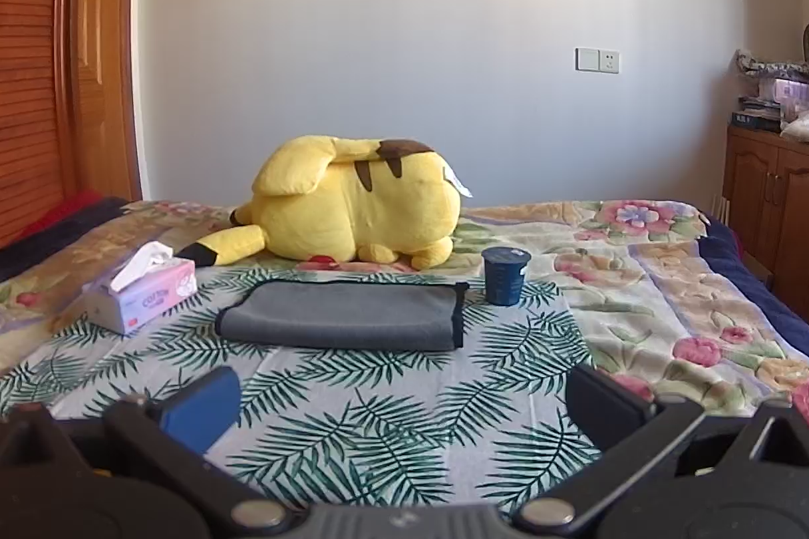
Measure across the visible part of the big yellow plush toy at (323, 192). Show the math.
Real size ≈ 21.2 cm
Edge pixels: (322, 255), (324, 136)
Size in the image = √((324 − 322)² + (255 − 136)²) = 119 px
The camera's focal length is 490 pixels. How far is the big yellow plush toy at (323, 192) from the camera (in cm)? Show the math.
Distance from the camera = focal length × real size / size in the image = 490 × 21.2 / 119 = 87.3 cm
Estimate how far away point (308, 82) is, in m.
1.770
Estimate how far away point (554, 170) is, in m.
1.764
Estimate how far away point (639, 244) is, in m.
0.887
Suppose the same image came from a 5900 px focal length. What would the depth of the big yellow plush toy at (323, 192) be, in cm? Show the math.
Distance from the camera = focal length × real size / size in the image = 5900 × 21.2 / 119 = 1051.1 cm
